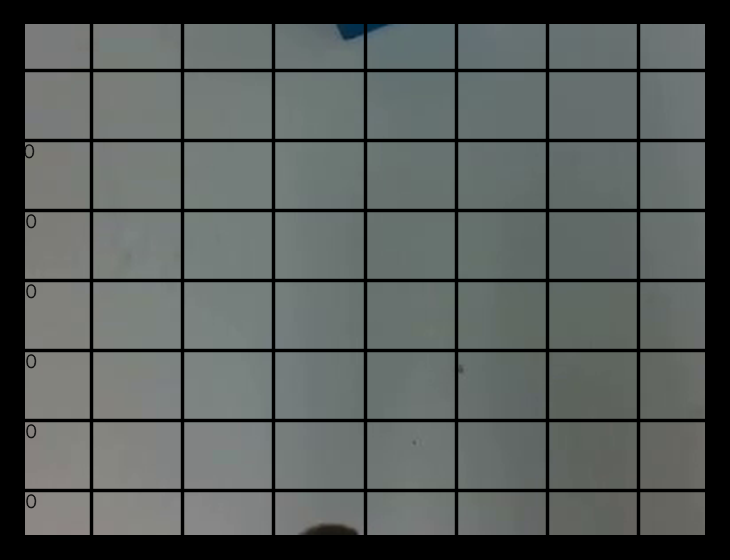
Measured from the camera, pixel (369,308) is 13.4 in away.
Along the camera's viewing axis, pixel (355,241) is 13.6 in out.
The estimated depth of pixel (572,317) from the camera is 13.2 in.
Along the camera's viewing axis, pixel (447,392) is 13.0 in out.
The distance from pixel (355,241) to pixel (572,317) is 2.9 in.
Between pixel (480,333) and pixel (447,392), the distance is 0.8 in.
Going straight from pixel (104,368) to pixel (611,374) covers 6.2 in.
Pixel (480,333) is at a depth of 13.2 in.
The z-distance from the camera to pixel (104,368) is 13.4 in.
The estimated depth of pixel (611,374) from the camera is 13.0 in.
